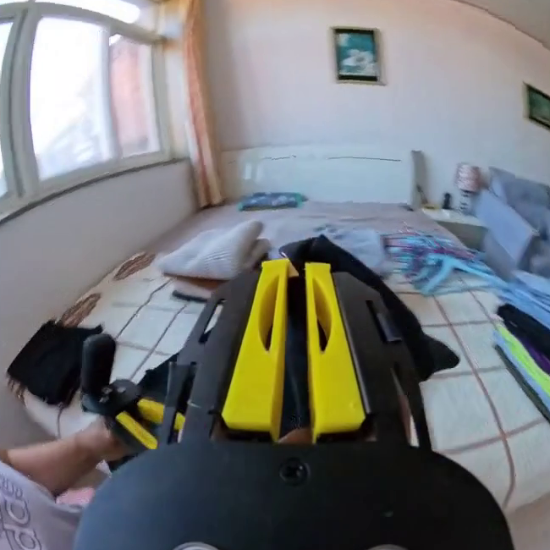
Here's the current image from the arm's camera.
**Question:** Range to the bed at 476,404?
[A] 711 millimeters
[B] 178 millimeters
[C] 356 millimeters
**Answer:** [C]

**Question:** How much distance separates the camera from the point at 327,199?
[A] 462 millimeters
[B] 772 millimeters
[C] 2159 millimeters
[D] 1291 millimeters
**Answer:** [C]

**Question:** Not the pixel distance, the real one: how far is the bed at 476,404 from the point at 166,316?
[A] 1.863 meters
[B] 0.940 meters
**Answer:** [B]

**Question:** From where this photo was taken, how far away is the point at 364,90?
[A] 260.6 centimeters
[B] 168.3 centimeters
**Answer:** [B]

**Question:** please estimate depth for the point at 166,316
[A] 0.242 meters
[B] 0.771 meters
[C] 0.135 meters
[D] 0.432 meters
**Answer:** [B]

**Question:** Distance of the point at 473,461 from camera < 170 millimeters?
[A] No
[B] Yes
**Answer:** [A]

